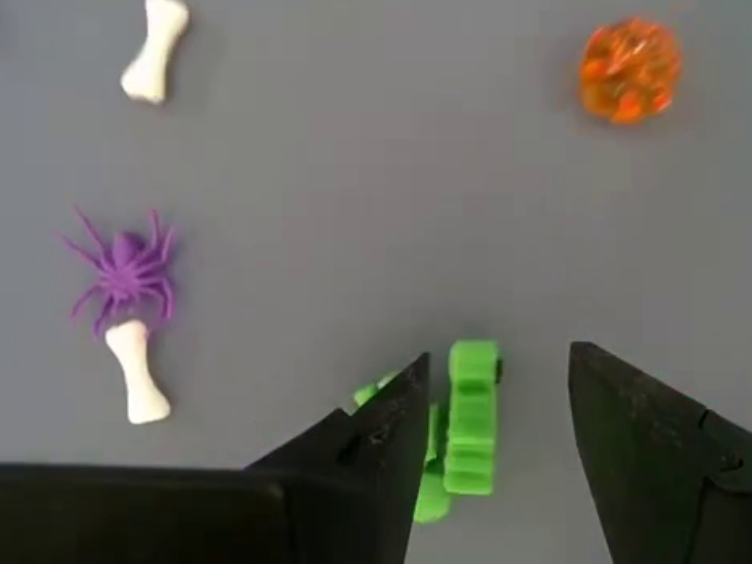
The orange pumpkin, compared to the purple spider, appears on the right side in the image.
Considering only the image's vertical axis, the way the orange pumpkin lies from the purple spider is up.
